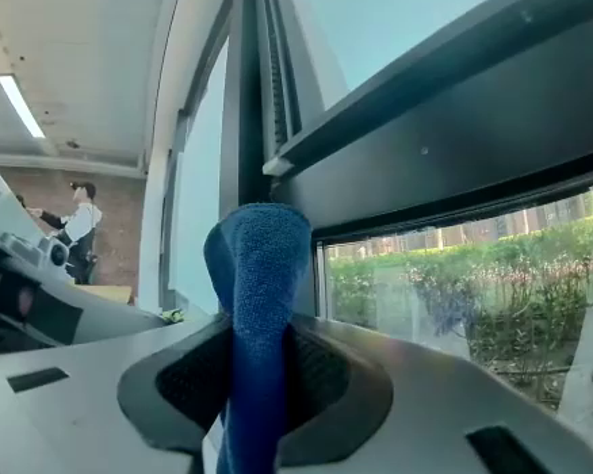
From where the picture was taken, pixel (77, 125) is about 159.7 cm away.
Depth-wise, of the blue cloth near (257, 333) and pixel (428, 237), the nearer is the blue cloth near (257, 333).
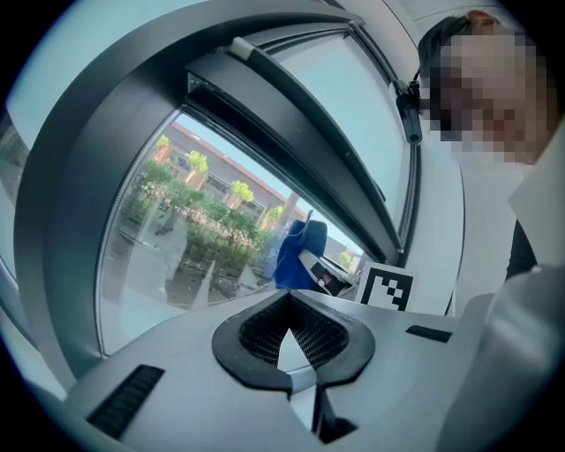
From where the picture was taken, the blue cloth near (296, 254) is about 24.4 cm away.
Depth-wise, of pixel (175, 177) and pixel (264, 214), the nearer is pixel (175, 177).
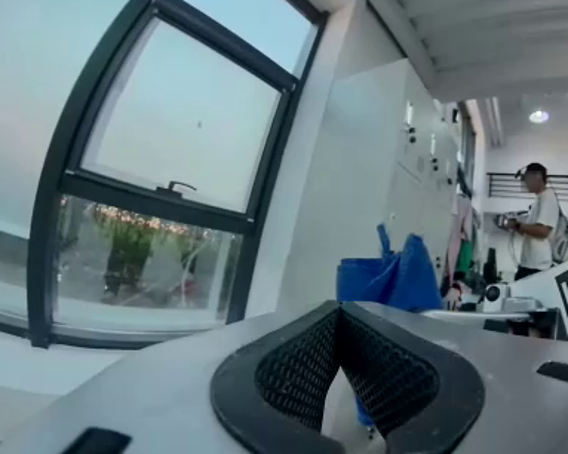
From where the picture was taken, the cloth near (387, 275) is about 15.5 cm away.
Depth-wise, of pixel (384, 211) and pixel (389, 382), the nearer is pixel (389, 382).
